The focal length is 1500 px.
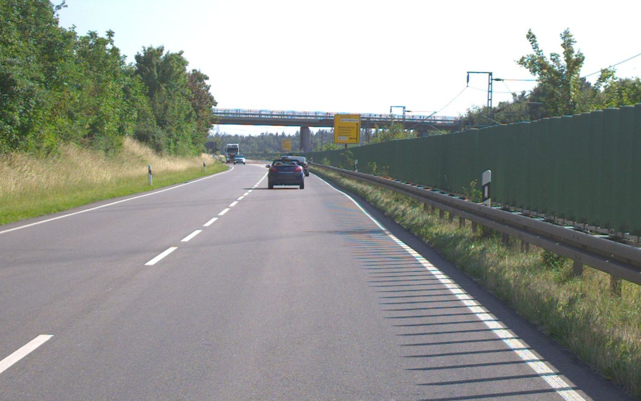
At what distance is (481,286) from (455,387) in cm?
756

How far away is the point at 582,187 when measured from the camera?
17.0 m

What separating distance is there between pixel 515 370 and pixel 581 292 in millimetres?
5036

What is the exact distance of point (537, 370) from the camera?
10.5 metres

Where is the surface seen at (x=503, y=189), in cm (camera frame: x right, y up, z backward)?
(272, 17, -2229)

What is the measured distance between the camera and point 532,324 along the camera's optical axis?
44.1 ft

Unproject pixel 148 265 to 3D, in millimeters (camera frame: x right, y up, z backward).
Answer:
(-2282, -857, -19965)

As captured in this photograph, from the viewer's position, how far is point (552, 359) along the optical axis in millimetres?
11239

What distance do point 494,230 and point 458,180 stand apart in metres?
6.57

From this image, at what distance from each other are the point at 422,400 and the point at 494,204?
15.4 metres

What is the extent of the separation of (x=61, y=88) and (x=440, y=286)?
3950 centimetres

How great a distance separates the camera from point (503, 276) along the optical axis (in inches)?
687

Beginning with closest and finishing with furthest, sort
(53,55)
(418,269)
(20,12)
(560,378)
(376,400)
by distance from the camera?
(376,400)
(560,378)
(418,269)
(20,12)
(53,55)

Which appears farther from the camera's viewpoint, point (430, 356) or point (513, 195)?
point (513, 195)

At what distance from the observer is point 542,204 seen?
20100 mm

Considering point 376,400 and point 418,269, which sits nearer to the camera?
point 376,400

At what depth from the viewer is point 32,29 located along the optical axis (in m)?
57.9

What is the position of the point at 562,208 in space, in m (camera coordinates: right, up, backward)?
(2.94, -0.10, -18.22)

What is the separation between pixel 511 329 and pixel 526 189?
28.7 feet

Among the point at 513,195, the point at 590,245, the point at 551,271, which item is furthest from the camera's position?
the point at 513,195

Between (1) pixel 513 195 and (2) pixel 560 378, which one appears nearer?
(2) pixel 560 378

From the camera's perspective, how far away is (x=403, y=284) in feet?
57.3

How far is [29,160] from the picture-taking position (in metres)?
53.5
